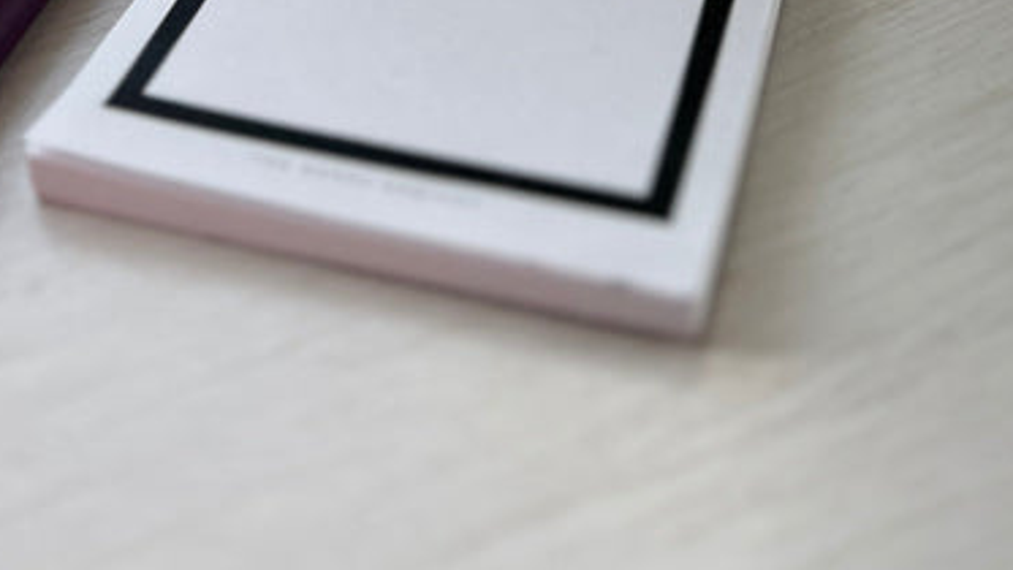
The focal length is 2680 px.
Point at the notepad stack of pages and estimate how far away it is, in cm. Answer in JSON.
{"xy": [452, 55], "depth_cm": 30.3}
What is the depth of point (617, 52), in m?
0.30
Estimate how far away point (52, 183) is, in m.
0.30
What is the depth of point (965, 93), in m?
0.30
